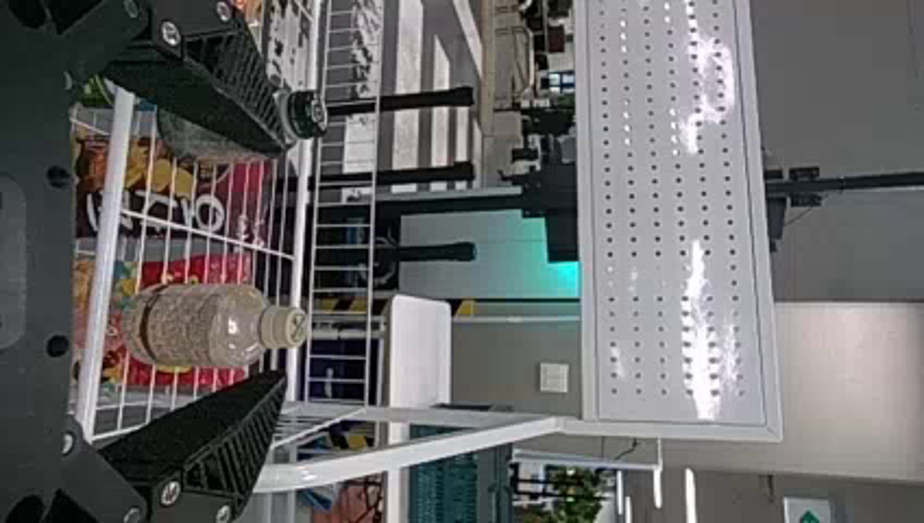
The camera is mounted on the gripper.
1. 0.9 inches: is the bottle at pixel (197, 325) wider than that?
yes
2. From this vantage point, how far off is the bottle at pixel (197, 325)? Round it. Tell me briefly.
The bottle at pixel (197, 325) appears at a camera distance of 12 inches.
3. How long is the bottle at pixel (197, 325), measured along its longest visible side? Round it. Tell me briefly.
Measured along its longest side, the bottle at pixel (197, 325) is about 5 inches.
